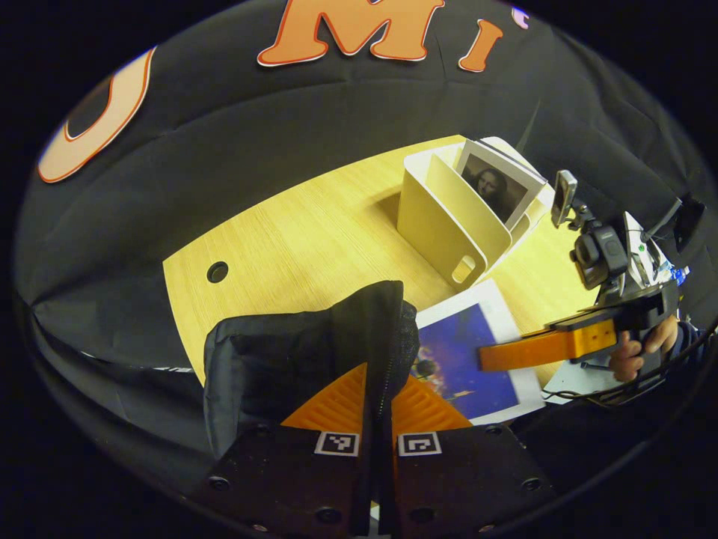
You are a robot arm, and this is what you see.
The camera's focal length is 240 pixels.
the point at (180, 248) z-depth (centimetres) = 51.5
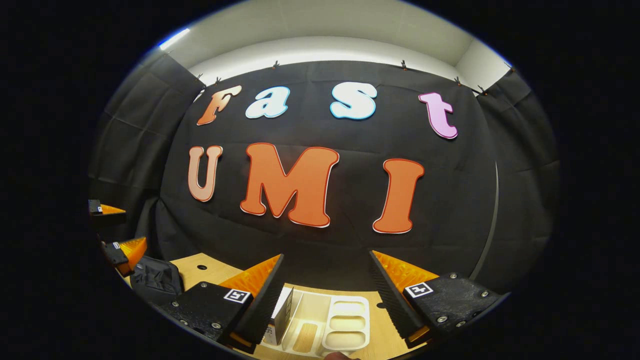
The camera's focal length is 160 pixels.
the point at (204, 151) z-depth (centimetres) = 64.8
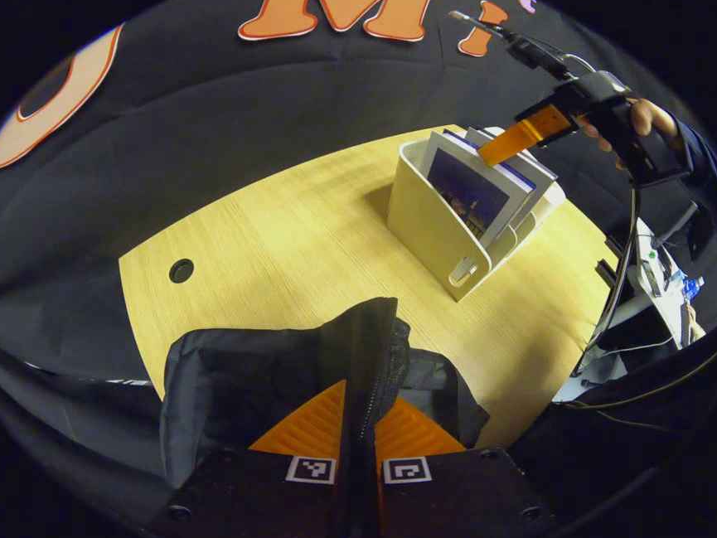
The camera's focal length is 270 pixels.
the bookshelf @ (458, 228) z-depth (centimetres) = 35.4
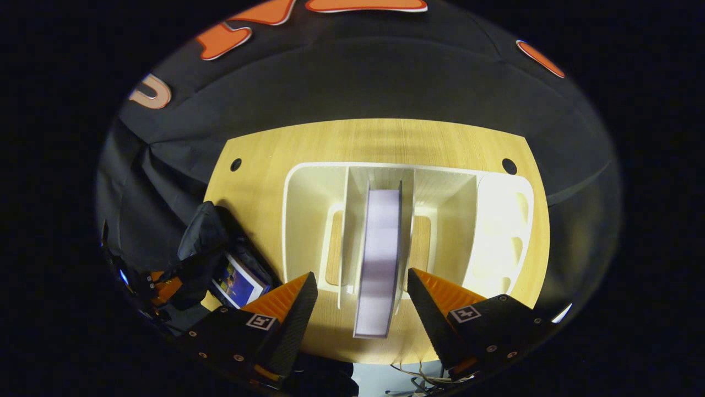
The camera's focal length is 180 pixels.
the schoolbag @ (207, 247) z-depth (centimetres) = 33.9
